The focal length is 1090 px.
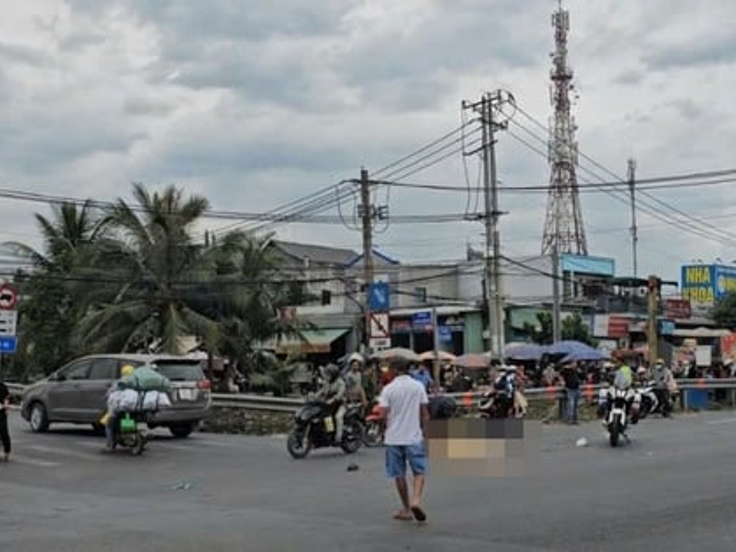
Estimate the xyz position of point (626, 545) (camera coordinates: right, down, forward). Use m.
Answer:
(2.15, 2.25, 9.11)

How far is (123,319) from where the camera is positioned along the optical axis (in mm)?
34037

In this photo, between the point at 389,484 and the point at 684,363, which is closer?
the point at 389,484

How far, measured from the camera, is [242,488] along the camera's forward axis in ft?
46.4

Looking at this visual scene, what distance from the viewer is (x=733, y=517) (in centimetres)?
1063

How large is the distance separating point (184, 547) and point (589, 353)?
100ft

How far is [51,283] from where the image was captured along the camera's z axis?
3910 cm

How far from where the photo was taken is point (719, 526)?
1009cm

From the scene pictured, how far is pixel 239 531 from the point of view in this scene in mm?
10060

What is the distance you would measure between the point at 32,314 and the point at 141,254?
22.9ft

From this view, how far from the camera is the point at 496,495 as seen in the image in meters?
12.4

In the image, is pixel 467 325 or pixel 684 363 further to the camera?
pixel 467 325

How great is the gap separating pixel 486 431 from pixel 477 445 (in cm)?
22

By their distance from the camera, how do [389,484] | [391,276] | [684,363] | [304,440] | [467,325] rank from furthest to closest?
[391,276], [467,325], [684,363], [304,440], [389,484]

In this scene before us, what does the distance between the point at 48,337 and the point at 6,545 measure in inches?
1226

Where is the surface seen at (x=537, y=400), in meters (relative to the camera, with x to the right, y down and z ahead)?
(4.55, 3.35, 29.39)

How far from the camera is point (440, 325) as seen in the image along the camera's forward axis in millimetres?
53095

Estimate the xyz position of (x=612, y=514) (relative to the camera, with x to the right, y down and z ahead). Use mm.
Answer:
(2451, 2390, 10971)

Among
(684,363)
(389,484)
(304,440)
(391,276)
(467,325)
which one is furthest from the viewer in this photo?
(391,276)

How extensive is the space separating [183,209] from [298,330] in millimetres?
5952

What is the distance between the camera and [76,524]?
35.1 feet

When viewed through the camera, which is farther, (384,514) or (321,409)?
(321,409)

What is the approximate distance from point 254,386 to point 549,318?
2124cm
